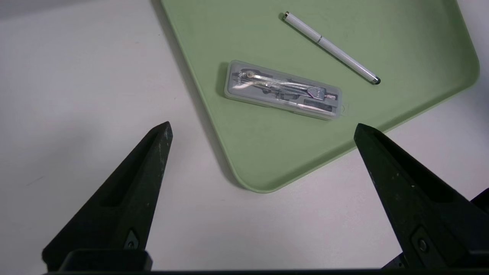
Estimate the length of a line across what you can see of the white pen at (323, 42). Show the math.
Physical span ≈ 13.7 cm
Endpoints: (284, 14), (379, 82)
Span in pixels = √((379 - 284)² + (82 - 14)²) = 117 px
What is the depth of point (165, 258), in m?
0.21
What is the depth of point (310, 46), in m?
0.27
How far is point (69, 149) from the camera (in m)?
0.20
